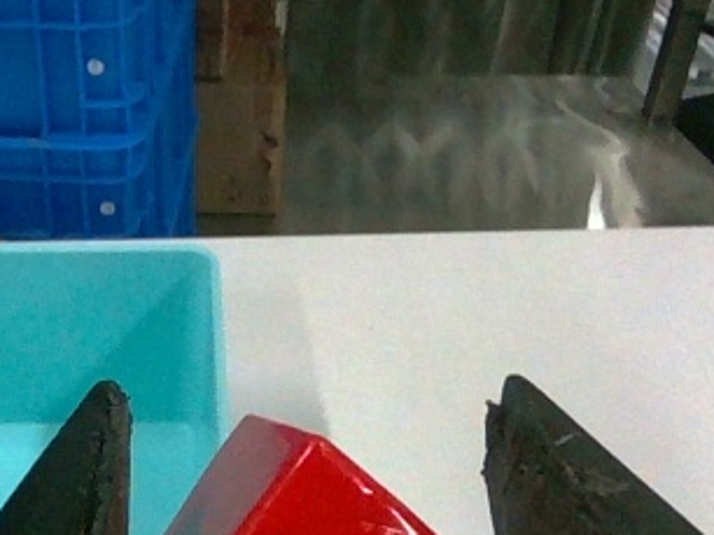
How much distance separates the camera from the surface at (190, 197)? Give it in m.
About 0.984 metres from the camera.
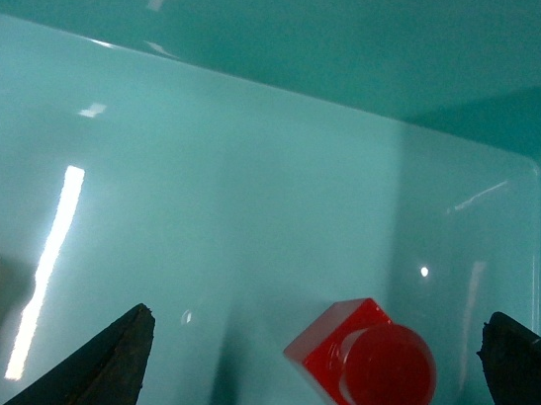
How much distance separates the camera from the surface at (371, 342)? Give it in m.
About 0.104 metres from the camera.
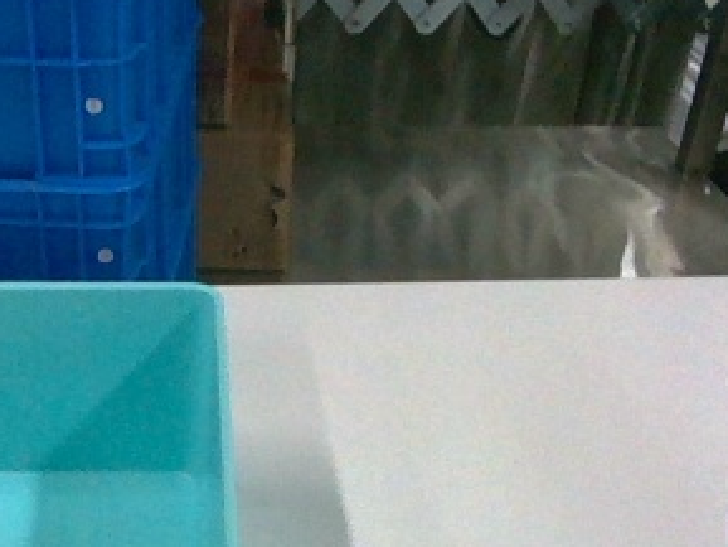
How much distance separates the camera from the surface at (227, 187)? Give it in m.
About 1.100 metres from the camera.
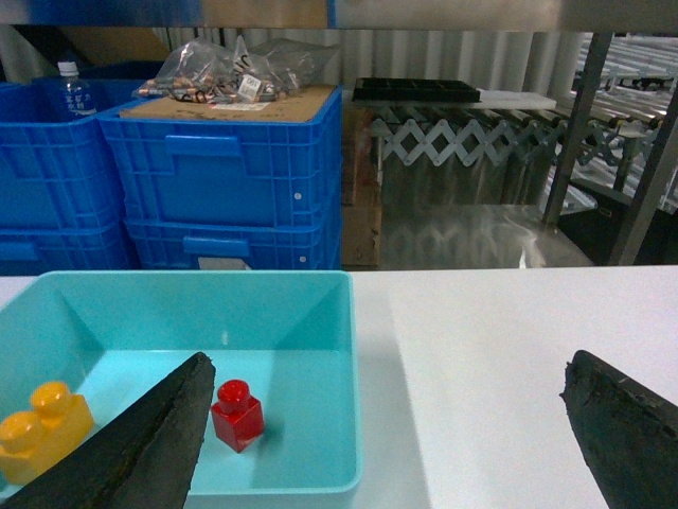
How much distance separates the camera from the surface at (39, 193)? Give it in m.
About 0.612 metres from the camera.
